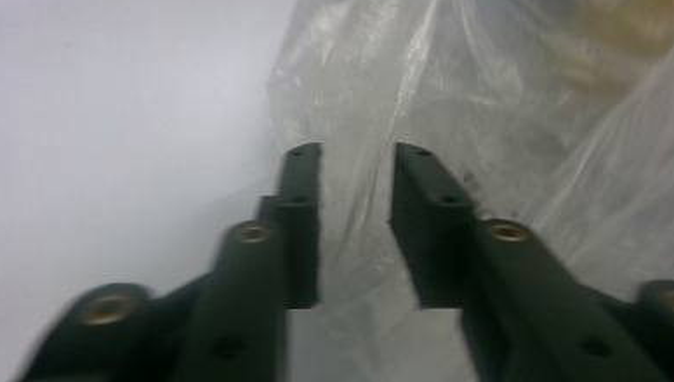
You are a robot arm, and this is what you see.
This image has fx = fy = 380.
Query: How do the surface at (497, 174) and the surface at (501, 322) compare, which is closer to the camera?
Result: The surface at (501, 322)
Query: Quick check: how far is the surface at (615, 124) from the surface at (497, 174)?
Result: 2.2 in
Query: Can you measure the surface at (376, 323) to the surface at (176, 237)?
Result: 2.8 in
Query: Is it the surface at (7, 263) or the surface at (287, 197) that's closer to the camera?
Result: The surface at (287, 197)
